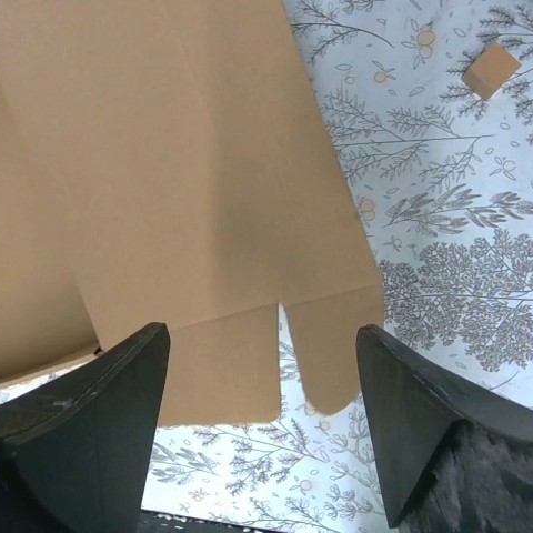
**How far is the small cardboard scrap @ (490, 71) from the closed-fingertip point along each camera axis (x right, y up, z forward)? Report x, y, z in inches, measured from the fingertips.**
6.1, 6.1, 7.0

